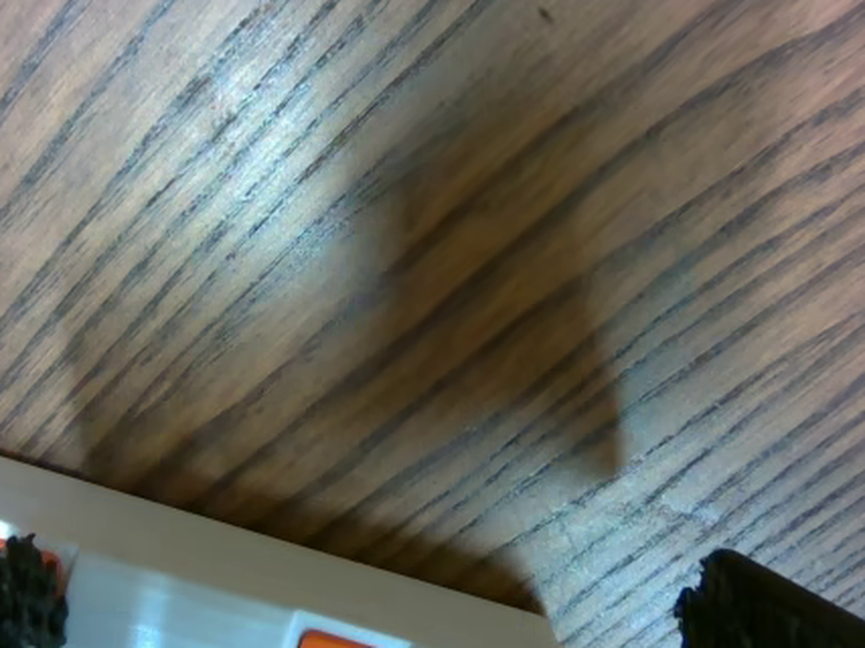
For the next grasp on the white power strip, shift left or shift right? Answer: Left for the white power strip.
